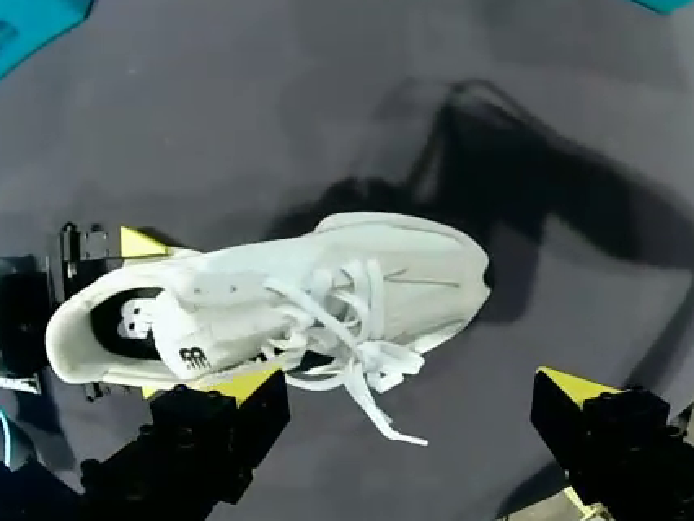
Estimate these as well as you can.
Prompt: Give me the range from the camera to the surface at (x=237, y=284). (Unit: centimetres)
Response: Around 15.6 cm

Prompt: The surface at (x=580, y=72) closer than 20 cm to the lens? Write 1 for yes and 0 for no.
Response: 0

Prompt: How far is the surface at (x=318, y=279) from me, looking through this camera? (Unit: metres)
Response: Around 0.172 m

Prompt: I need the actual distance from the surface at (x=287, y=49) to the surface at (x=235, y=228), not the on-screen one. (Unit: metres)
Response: Around 0.149 m

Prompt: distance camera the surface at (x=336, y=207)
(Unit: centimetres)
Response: Around 25.4 cm

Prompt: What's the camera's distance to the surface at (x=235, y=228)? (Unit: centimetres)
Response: Around 25.2 cm

